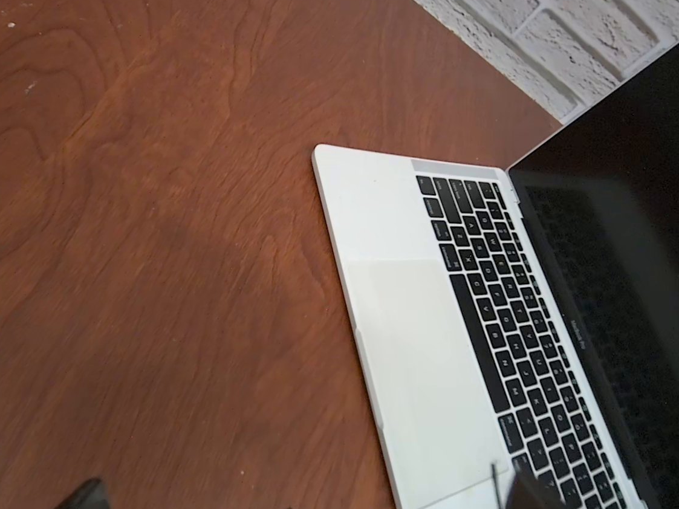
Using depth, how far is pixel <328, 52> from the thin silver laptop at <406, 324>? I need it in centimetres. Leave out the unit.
22.0
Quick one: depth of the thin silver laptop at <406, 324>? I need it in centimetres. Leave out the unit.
25.8
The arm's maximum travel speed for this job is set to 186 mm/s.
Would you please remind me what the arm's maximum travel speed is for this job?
186 mm/s.
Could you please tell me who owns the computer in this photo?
I can't tell that from the photo.
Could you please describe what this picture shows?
An open silver laptop with black keys sits on a reddish-brown wood-grain surface, with a whitish brick-patterned surface in the top right corner.
